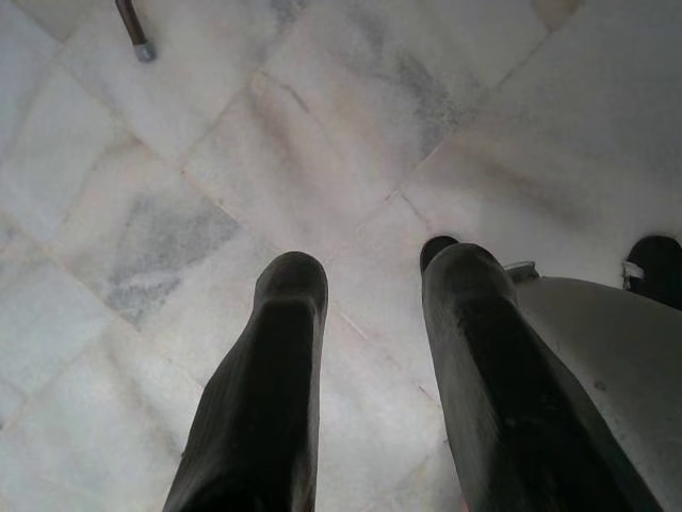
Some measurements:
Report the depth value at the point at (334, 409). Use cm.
About 63.4 cm.
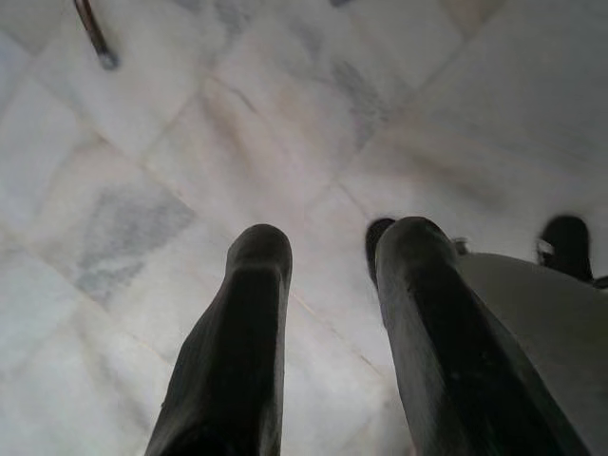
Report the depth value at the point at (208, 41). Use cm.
About 60.7 cm.
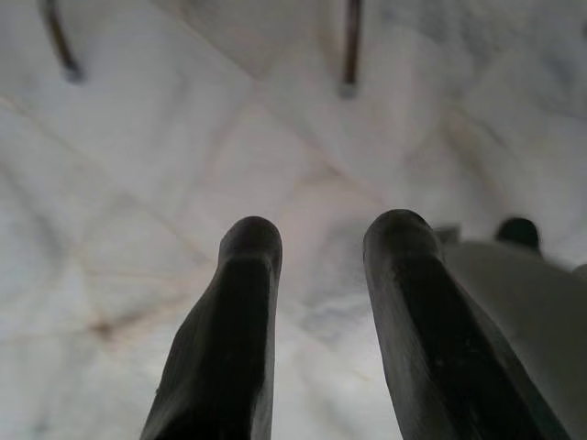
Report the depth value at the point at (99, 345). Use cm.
About 63.9 cm.
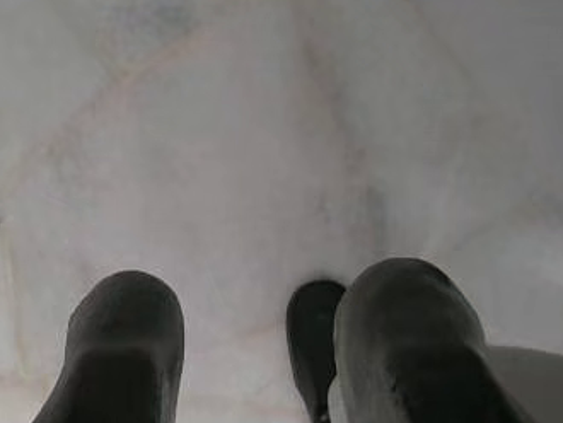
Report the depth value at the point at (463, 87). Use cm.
About 62.1 cm.
